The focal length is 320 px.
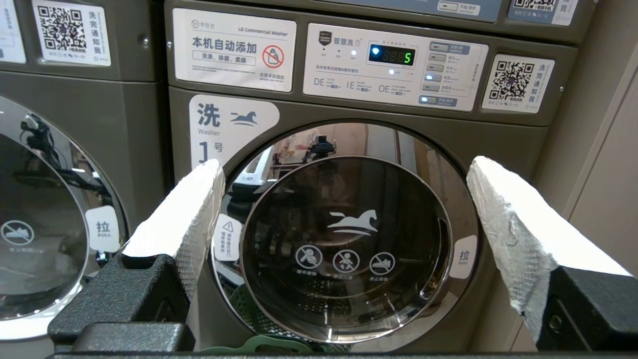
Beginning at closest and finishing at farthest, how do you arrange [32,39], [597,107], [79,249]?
[32,39]
[597,107]
[79,249]

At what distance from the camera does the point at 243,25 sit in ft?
1.59

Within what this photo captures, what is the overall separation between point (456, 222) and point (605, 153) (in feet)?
0.93

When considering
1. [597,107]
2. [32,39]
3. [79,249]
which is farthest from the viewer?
[79,249]

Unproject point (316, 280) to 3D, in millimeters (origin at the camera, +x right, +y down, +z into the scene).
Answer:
(-5, 207, 662)

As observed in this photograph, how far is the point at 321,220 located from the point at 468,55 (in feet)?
1.21

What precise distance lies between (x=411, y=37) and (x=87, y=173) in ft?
1.96

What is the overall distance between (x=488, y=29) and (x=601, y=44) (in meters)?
0.24

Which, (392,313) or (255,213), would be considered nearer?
(255,213)

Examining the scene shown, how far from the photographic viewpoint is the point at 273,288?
26.08 inches

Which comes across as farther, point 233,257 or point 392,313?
point 392,313

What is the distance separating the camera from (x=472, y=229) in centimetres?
63.8

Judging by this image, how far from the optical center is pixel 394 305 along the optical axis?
2.263 feet

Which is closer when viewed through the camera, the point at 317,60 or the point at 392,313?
the point at 317,60

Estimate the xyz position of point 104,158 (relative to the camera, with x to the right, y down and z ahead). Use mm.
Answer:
(-380, -35, 577)

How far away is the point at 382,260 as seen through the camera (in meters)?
0.65

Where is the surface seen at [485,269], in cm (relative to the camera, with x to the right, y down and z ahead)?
(35.1, 19.1, 68.3)

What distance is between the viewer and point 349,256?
645 mm

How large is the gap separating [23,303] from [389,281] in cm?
75.9

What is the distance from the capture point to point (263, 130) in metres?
0.54

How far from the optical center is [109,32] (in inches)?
19.93

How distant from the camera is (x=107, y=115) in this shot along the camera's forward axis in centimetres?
55.0

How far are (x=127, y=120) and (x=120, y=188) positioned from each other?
13.1 centimetres
